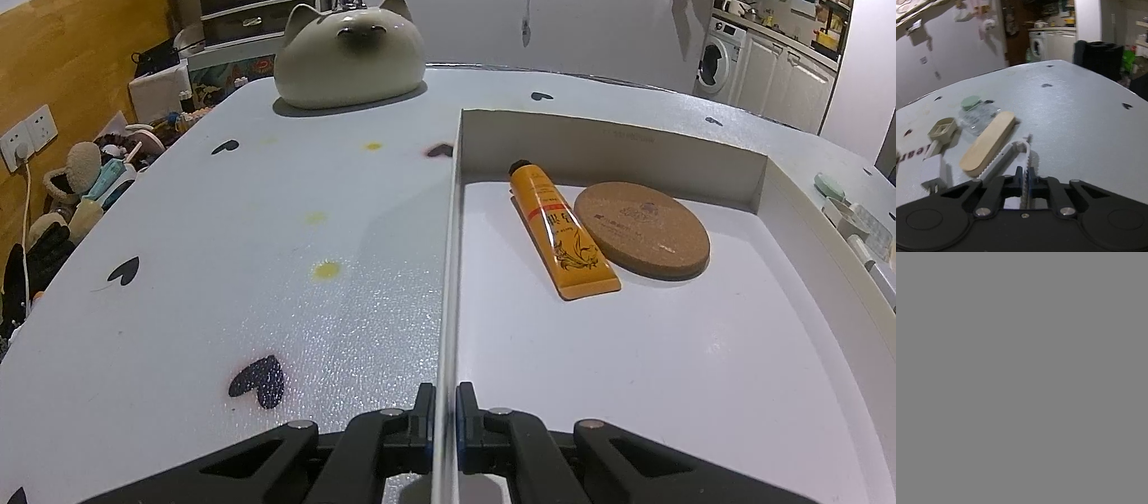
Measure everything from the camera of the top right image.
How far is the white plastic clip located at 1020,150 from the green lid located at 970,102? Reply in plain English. They're about 20.0 centimetres apart.
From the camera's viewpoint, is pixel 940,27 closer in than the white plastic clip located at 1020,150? No.
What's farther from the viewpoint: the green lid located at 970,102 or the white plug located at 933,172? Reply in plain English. I'd go with the green lid.
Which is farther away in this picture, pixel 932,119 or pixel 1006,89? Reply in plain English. Pixel 1006,89 is further away.
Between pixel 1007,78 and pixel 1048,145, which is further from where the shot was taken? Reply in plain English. Pixel 1007,78.
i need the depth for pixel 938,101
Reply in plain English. 40.1 centimetres from the camera.
